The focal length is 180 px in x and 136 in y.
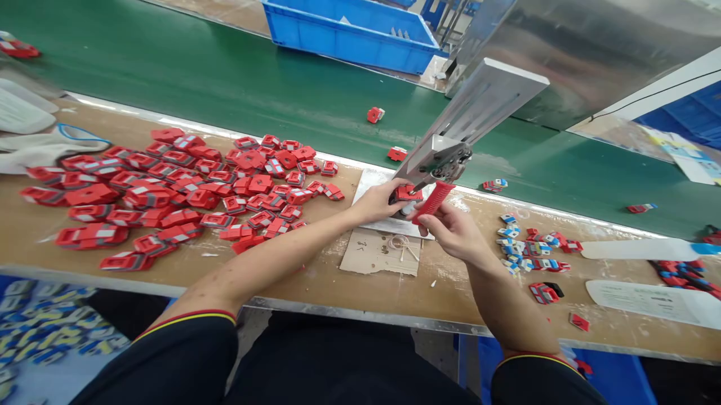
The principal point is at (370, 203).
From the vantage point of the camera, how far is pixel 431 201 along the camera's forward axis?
232 mm

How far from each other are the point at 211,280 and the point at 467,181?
61.9cm

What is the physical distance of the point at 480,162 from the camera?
0.566 metres

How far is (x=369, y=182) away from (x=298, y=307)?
34.1cm

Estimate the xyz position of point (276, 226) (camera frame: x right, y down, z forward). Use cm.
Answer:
(-16.7, 5.4, 31.5)

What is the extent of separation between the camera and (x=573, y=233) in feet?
1.698

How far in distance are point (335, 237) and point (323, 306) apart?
0.169 meters

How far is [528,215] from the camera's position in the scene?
465mm

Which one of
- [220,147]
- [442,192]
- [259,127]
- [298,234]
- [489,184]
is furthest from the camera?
[489,184]

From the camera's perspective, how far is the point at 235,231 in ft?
0.979

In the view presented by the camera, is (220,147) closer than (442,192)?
No

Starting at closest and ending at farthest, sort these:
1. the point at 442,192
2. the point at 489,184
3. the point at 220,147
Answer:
1. the point at 442,192
2. the point at 220,147
3. the point at 489,184

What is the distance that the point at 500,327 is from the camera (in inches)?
10.25

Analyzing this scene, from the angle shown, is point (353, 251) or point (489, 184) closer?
point (353, 251)

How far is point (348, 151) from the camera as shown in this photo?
503mm

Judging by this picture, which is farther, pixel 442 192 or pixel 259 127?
pixel 259 127

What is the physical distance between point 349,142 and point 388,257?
0.418m

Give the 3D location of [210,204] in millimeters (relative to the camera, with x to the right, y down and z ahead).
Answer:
(-295, 1, 326)

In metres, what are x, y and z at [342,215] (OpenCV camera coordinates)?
(-0.047, 0.026, 0.291)

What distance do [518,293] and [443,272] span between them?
153 mm

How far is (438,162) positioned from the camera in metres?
0.252

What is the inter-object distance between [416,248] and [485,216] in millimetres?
234

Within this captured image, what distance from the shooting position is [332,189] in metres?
0.375
